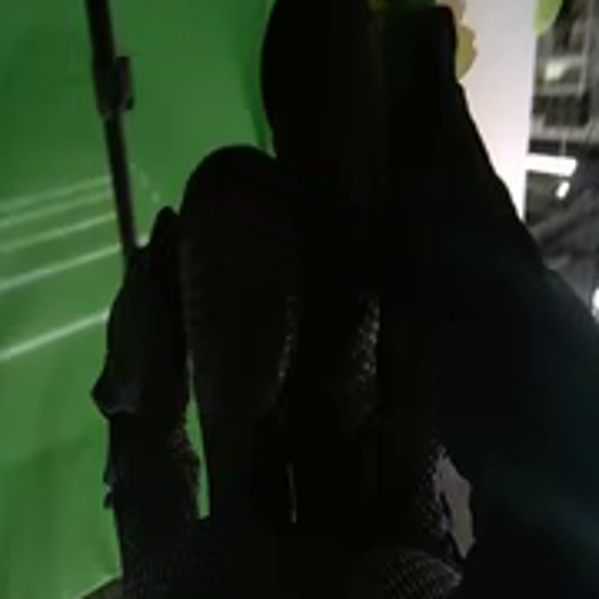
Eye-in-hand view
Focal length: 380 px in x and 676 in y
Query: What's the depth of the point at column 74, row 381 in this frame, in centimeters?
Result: around 118.2 centimeters
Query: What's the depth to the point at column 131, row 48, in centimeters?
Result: around 109.7 centimeters
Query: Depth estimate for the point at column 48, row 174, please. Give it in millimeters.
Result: around 1082 millimeters
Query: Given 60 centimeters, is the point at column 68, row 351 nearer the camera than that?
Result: no
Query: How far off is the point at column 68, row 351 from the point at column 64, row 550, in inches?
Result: around 15.9 inches
